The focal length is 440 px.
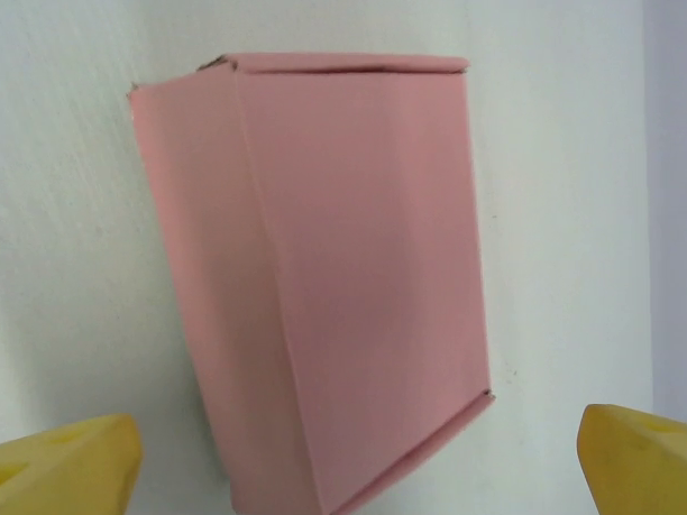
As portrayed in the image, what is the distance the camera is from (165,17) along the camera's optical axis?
5.58 inches

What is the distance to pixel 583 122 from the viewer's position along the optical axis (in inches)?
12.78

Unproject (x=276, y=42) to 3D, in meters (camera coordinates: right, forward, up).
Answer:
(-0.025, 0.166, 0.082)

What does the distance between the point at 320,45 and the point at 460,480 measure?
25.2 cm

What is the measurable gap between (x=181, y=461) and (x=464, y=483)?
185 mm

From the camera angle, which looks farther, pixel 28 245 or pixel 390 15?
pixel 390 15

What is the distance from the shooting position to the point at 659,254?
44.9 centimetres

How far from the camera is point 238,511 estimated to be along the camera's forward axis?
0.514ft

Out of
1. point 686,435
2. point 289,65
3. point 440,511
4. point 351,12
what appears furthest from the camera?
point 440,511

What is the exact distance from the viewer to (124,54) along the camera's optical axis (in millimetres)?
135

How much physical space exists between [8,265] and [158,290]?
0.041m

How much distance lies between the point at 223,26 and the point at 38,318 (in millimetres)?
112

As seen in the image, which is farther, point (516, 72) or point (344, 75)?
point (516, 72)

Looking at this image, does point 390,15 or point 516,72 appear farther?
point 516,72

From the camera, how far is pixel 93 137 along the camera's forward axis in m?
0.132

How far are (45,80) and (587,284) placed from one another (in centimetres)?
37.0

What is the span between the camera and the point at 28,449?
76 mm

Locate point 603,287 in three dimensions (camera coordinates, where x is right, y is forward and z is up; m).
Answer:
(0.223, 0.371, -0.026)

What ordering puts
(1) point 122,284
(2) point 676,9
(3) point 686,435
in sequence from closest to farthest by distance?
(3) point 686,435 → (1) point 122,284 → (2) point 676,9

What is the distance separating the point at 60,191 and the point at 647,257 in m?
0.489

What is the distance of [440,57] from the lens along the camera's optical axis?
6.03 inches

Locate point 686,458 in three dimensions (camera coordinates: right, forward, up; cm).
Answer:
(5.3, 6.7, -3.1)

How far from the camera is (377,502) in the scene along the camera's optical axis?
22.0 centimetres
